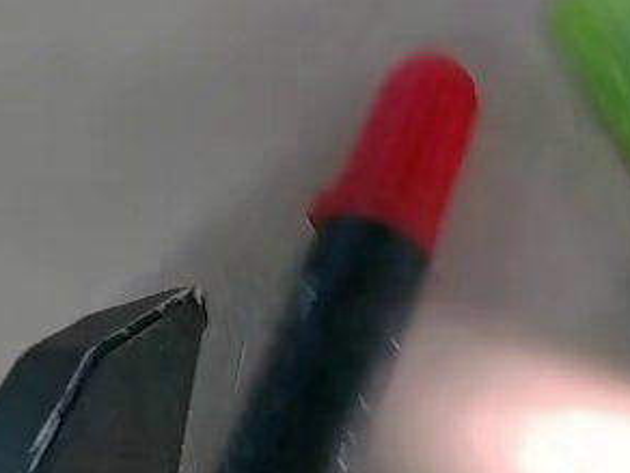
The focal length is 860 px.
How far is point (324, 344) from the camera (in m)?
0.116
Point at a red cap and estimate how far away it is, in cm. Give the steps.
Position in the image: (400, 173)
Opposite edges: (362, 134), (460, 168)
Apparent span = √((460 - 362)² + (168 - 134)²) = 104 px
True span ≈ 1.6 cm
Depth = focal length × true span / apparent span = 860 × 1.6 / 104 = 13.2 cm
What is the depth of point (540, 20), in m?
0.148
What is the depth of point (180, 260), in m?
0.125
